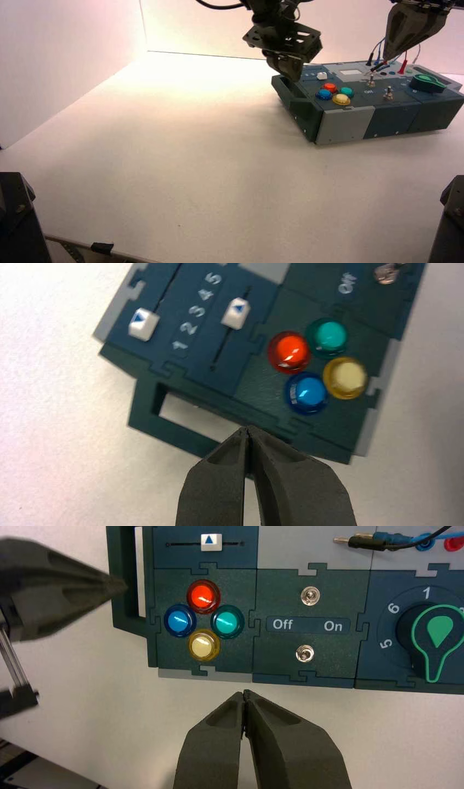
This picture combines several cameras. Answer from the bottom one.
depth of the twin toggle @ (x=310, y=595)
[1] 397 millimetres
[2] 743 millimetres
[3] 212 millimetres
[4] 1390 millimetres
3
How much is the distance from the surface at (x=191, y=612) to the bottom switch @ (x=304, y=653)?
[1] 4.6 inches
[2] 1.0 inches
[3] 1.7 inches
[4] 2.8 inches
1
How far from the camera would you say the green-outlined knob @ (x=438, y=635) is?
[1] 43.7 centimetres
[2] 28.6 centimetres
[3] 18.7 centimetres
3
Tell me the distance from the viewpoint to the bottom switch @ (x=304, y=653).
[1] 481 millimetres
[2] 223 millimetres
2
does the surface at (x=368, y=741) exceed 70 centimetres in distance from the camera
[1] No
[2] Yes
1
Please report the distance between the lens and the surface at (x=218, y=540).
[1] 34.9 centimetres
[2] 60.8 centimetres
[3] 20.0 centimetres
3
